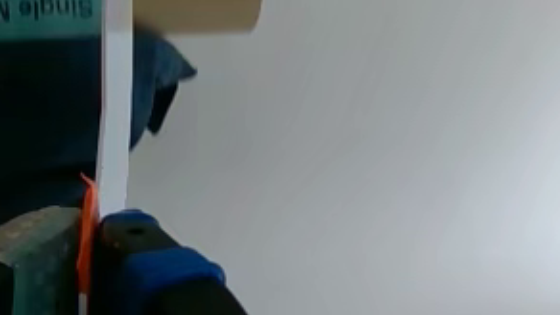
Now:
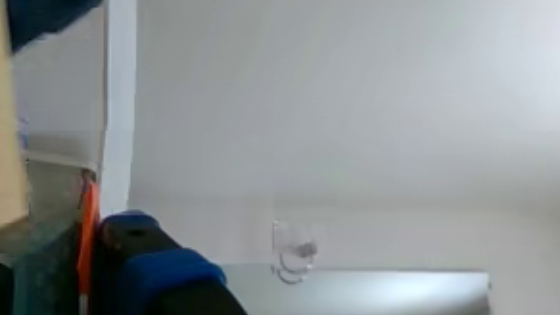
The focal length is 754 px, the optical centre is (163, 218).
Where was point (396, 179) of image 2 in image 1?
out of view
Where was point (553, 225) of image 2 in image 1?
out of view
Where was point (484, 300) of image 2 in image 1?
out of view
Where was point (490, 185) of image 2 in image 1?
out of view
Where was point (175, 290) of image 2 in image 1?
on the gripper
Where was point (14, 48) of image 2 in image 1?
hidden
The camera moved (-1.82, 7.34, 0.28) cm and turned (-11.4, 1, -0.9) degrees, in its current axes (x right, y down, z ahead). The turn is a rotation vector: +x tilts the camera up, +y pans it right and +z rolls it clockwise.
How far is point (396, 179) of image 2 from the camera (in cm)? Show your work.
In image 1: out of view, so can't triangulate
Depth ≈ 223.0 cm
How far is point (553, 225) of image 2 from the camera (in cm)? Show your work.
In image 1: out of view, so can't triangulate
Depth ≈ 240.8 cm
